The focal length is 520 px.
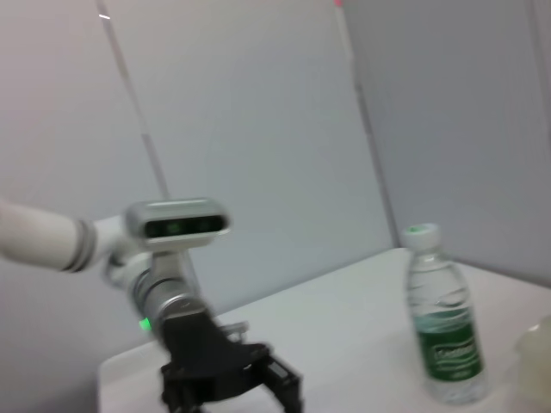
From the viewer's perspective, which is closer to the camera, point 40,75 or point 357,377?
point 357,377

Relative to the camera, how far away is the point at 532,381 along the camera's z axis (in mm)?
479

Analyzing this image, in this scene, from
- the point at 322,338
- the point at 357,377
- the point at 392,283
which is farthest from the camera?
the point at 392,283

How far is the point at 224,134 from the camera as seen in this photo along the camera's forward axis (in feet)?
2.966

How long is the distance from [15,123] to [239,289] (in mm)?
452

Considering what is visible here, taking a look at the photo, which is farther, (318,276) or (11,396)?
(318,276)

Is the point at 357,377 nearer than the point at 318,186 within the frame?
Yes

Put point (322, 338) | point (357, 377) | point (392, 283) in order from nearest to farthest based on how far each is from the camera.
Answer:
point (357, 377), point (322, 338), point (392, 283)

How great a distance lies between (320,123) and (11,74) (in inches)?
20.09

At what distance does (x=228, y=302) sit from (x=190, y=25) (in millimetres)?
483

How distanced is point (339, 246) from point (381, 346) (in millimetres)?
351

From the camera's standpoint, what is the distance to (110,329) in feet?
2.830

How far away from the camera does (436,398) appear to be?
0.527 meters

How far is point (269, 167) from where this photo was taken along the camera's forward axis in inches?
36.88

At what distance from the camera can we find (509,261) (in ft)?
2.585

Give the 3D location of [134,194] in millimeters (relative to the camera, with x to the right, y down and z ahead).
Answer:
(-241, -23, 861)

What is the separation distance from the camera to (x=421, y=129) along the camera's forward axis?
0.871 m

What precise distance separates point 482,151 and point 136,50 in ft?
1.831

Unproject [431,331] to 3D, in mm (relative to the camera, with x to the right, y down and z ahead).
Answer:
(141, 116, 491)

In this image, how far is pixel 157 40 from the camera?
85.4 centimetres

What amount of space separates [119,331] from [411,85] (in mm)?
630

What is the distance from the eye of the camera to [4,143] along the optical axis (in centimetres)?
79.0

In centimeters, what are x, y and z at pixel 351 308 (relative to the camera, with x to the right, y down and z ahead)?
(10.9, 15.6, 80.9)
